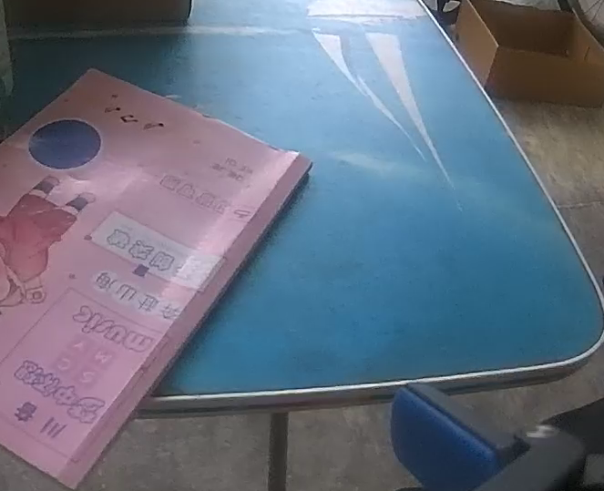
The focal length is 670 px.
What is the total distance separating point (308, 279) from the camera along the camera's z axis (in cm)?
29.0

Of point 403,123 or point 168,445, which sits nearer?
point 403,123

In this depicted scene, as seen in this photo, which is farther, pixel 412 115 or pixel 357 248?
pixel 412 115

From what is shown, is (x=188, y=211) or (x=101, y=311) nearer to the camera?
(x=101, y=311)

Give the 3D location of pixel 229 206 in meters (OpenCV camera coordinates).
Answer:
(-0.033, -0.018, 0.303)

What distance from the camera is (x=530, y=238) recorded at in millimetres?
328

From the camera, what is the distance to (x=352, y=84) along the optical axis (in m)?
0.393

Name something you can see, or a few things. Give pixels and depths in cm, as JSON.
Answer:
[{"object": "pink booklet", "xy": [70, 256], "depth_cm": 27.2}]

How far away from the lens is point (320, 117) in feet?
1.203

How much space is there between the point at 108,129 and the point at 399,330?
175 mm

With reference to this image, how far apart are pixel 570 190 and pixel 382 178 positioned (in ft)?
3.195

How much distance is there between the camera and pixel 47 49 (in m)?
0.376

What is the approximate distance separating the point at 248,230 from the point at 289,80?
0.427 feet

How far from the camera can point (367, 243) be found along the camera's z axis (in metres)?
0.309

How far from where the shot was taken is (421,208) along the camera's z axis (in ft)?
1.083

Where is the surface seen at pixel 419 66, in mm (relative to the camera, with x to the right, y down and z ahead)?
(78, -113, 417)

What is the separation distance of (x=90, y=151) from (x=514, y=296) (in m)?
0.214

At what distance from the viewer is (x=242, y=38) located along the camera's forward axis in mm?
409
